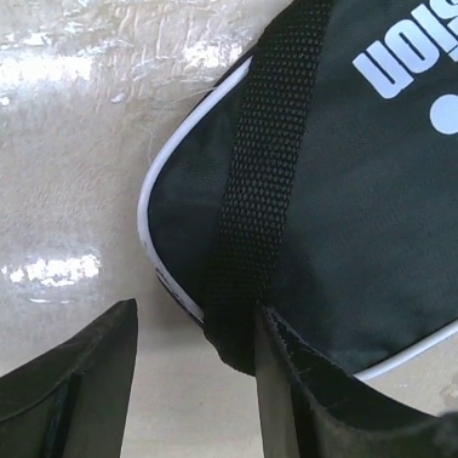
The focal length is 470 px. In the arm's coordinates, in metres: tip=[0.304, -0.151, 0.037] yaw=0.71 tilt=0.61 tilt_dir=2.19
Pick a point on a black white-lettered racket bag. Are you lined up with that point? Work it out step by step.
Black white-lettered racket bag: pixel (387, 175)
Where the gripper would land, going straight down: (194, 306)
Gap right in the image ~ 0.059 m
Gap up in the image ~ 0.043 m
Image right, in the arm's axes = (cos(yaw), sin(yaw)) = (cos(0.71), sin(0.71)) = (0.758, 0.652)
Image up, in the arm's axes = (-sin(yaw), cos(yaw)) = (-0.652, 0.758)
Move = gap right * image right + gap up * image up = 0.059 * (0.758, 0.652) + 0.043 * (-0.652, 0.758) = (0.017, 0.071) m
Target = tip + move = (0.304, -0.151) + (0.017, 0.071) = (0.321, -0.080) m
Length of the move = sqrt(0.017**2 + 0.071**2) = 0.073 m
Lined up (within 0.02 m)? 0.073 >= 0.02, so no
